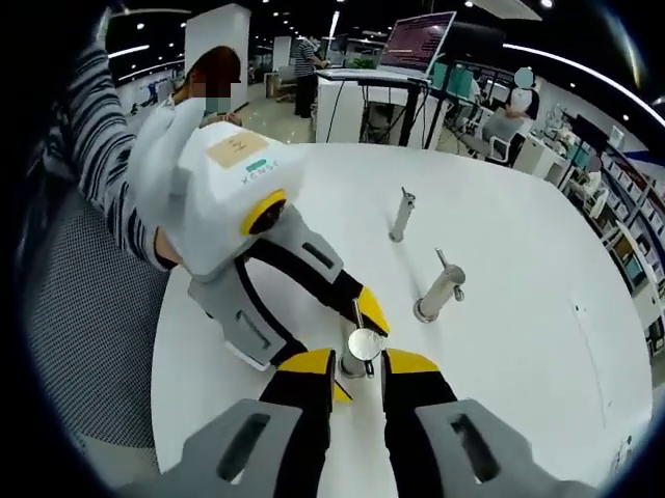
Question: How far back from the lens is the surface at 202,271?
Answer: 3.4 in, roughly.

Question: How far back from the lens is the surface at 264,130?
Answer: 97.8 in, roughly.

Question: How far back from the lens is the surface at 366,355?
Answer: 4.4 in, roughly.

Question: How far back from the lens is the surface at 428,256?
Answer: 9.9 in, roughly.

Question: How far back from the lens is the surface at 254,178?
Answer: 2.8 in, roughly.

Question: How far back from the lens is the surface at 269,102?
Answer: 151.5 in, roughly.

